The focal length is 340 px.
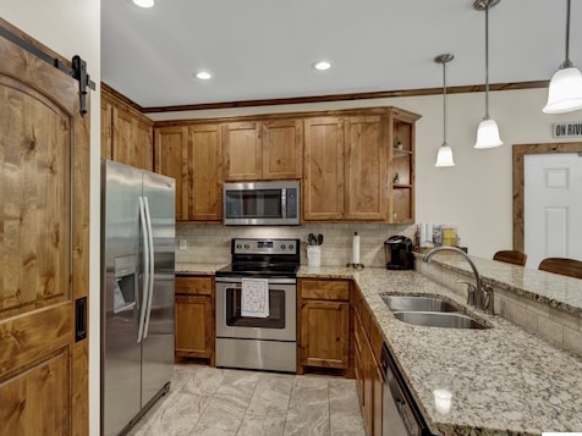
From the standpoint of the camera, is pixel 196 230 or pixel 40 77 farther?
pixel 196 230

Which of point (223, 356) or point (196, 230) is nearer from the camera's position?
point (223, 356)

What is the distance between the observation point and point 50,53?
1411 mm

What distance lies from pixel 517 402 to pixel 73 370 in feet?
5.81

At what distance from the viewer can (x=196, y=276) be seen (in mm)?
3181

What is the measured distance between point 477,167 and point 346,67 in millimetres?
1734

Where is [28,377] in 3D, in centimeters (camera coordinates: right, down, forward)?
(-107, 65, 131)

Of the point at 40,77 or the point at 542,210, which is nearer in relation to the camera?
the point at 40,77

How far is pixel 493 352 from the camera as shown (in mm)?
1334

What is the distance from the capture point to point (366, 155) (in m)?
3.42

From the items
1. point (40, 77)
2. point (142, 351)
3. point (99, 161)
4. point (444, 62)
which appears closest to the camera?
point (40, 77)

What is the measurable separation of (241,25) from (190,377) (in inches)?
113

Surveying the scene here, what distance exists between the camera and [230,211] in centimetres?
352

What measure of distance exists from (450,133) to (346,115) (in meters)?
1.11

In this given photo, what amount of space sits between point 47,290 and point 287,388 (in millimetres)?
2078

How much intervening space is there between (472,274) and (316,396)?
1524 mm

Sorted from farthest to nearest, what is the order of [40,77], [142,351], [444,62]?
[444,62]
[142,351]
[40,77]

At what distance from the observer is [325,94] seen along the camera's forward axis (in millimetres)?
3617

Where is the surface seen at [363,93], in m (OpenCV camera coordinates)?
(0.75, -1.31, 3.59)

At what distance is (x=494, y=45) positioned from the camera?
2692 mm

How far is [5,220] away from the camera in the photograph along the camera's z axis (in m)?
1.21

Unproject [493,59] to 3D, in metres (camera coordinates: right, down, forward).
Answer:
(1.66, -1.32, 2.92)

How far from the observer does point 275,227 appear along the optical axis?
3749 mm
